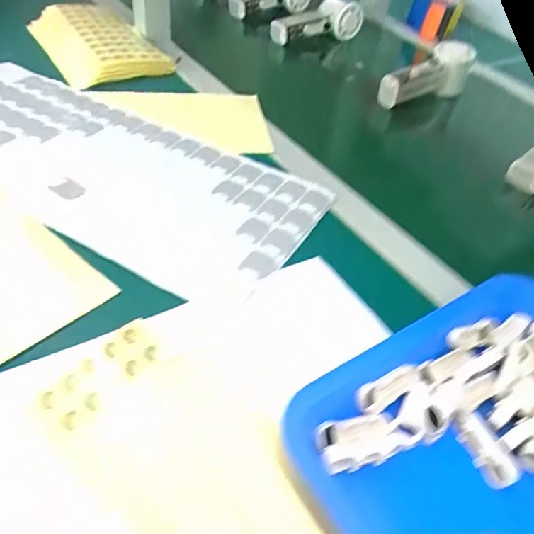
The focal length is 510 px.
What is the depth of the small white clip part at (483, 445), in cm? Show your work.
Endpoints: (459, 412), (510, 485)
Actual size ≈ 5.7 cm
Size in the image = √((510 - 459)² + (485 - 412)²) = 89 px
Depth = focal length × actual size / size in the image = 510 × 5.7 / 89 = 32.7 cm
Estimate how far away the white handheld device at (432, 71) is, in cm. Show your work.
Endpoints: (380, 80), (474, 62)
Actual size ≈ 13.3 cm
Size in the image = √((474 - 380)² + (80 - 62)²) = 96 px
Depth = focal length × actual size / size in the image = 510 × 13.3 / 96 = 70.7 cm
